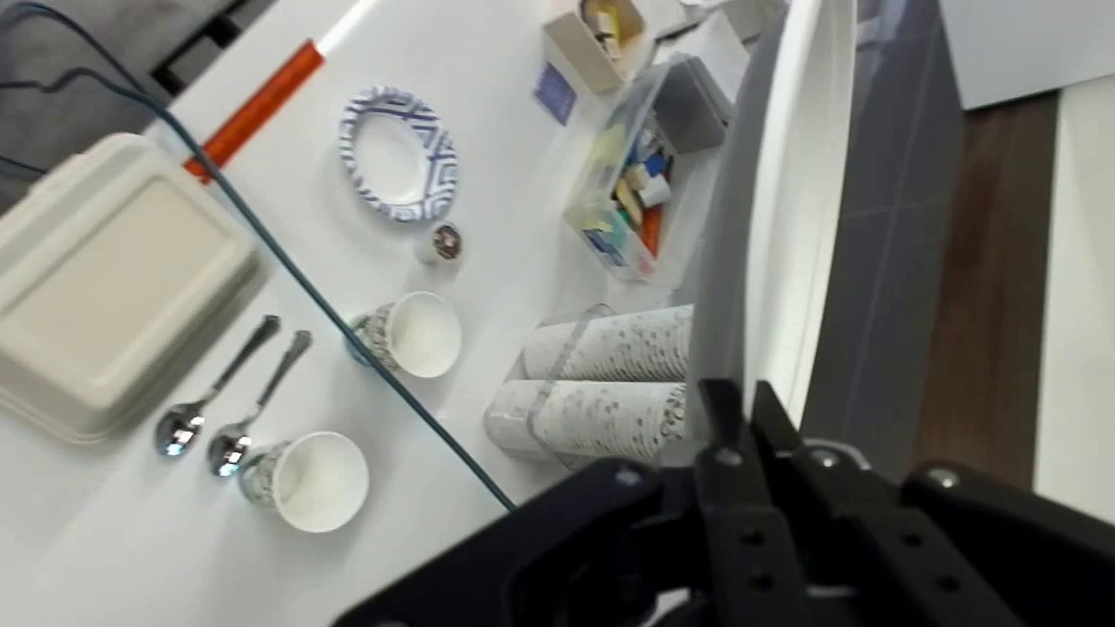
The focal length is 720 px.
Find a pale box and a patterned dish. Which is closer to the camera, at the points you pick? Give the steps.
Pale box: pixel (116, 284), depth ≈ 56.0 cm
Patterned dish: pixel (438, 163), depth ≈ 87.0 cm
Depths: 56.0 < 87.0
Closer to the camera: pale box
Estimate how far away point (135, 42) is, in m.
1.424
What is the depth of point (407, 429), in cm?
84.3
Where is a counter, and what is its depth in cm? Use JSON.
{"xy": [116, 589], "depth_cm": 61.3}
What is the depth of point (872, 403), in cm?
79.1
